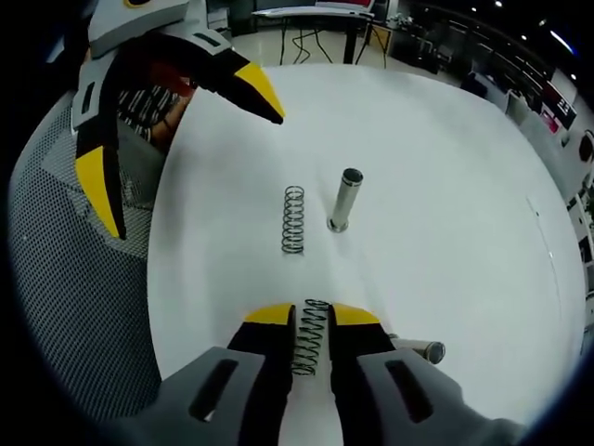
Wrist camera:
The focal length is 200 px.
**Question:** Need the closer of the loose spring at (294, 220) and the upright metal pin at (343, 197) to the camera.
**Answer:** The upright metal pin.

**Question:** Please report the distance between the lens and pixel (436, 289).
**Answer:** 5.0 in.

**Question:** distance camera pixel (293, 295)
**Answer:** 5.0 in.

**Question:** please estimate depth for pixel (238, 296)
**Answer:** 4.9 in.

